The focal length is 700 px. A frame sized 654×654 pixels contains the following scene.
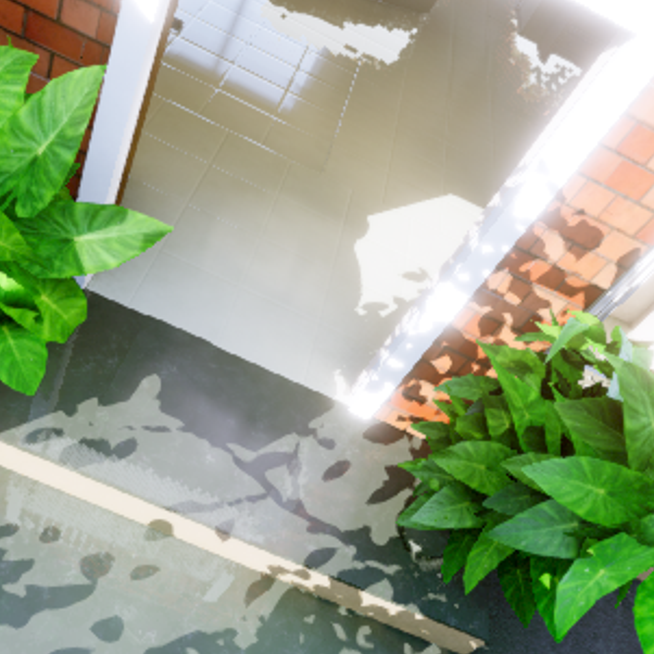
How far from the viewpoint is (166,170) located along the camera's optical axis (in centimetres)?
442

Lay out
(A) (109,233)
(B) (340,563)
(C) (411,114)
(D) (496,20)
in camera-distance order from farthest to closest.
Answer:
(D) (496,20) → (C) (411,114) → (B) (340,563) → (A) (109,233)

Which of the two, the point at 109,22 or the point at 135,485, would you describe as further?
the point at 135,485

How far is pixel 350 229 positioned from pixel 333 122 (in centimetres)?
141

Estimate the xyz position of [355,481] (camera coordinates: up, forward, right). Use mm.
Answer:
(-756, 3387, 125)

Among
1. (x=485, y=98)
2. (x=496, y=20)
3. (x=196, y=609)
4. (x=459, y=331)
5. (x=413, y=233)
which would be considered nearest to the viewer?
(x=196, y=609)

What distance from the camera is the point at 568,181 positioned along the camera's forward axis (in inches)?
108

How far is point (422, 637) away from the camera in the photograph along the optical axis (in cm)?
319

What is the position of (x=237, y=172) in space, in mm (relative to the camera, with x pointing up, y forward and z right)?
(1048, 4757, -627)

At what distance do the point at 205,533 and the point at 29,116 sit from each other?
1.98 metres

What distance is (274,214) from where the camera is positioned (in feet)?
15.1

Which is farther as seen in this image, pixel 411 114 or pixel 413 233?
pixel 411 114

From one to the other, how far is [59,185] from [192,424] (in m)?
1.83

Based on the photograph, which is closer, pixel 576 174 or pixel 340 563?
pixel 576 174

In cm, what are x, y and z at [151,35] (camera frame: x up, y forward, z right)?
(108, 258, -66)

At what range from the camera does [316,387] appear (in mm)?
3700

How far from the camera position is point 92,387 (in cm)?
308

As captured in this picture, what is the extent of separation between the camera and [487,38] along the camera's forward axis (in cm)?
930

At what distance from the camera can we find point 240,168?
189 inches

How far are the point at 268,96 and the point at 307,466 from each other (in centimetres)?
348

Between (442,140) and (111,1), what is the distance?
443 cm

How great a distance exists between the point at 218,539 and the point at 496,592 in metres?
1.68

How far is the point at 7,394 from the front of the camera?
113 inches
